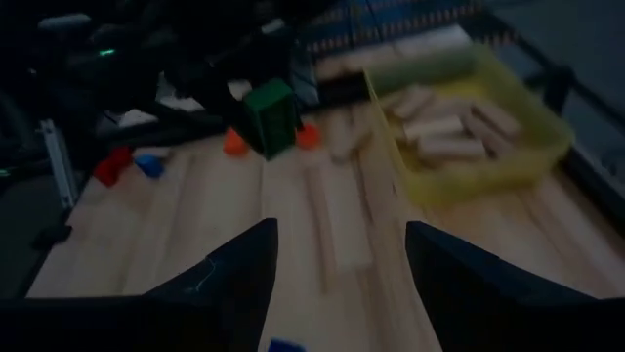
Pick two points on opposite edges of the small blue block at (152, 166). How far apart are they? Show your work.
Actual size ≈ 4.4 cm
Edges: (141, 155), (160, 174)
Apparent size = sqrt((160 - 141)^2 + (174 - 155)^2) = 27 px
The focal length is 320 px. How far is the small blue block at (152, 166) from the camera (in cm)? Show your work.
Distance from the camera = focal length * actual size / apparent size = 320 * 4.4 / 27 = 52.1 cm
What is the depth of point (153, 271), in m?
0.41
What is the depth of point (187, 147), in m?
0.58
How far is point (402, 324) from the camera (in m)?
0.31
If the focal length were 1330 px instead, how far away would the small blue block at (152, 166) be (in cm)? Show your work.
Distance from the camera = focal length * actual size / apparent size = 1330 * 4.4 / 27 = 216.7 cm
